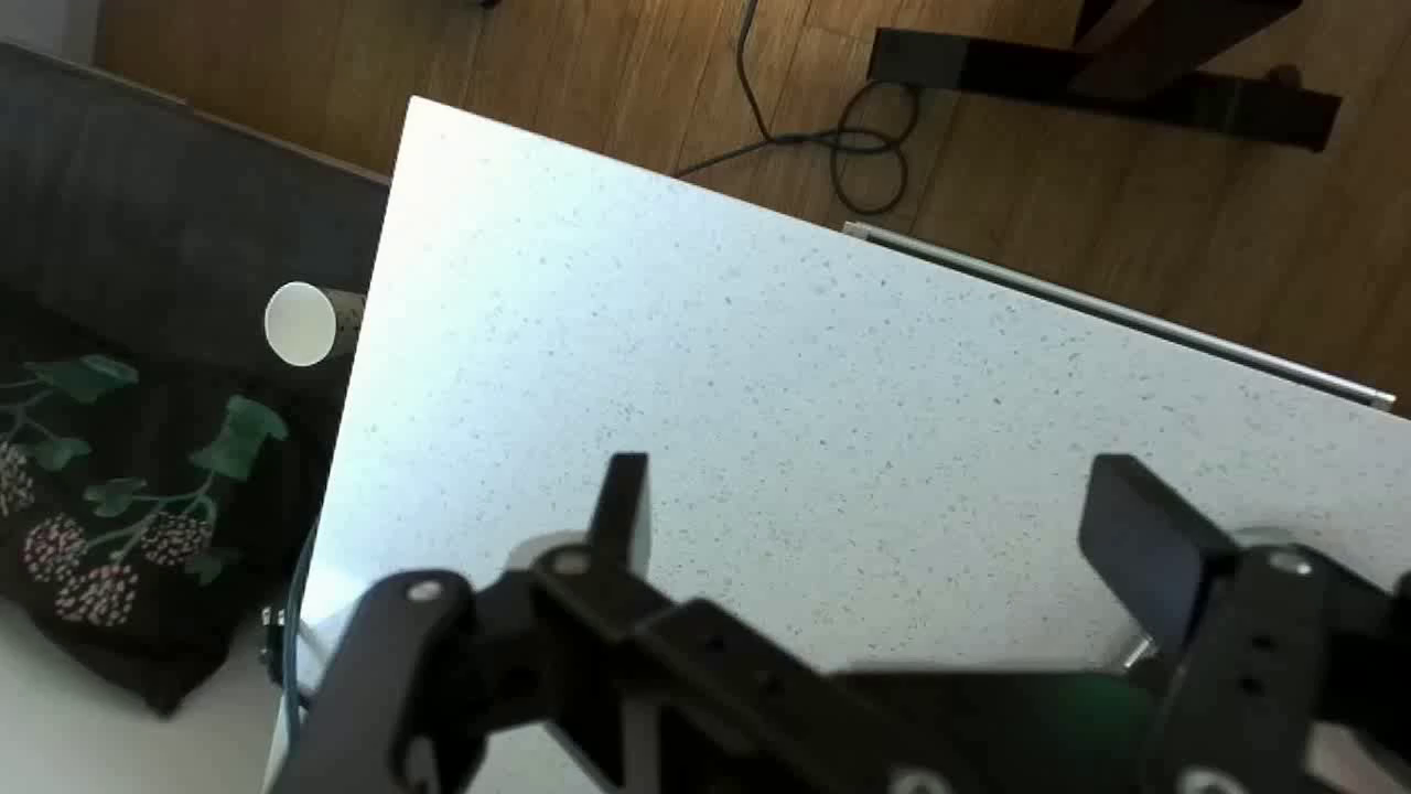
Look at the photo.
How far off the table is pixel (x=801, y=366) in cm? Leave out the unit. 0.0
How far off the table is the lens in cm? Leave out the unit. 46.8
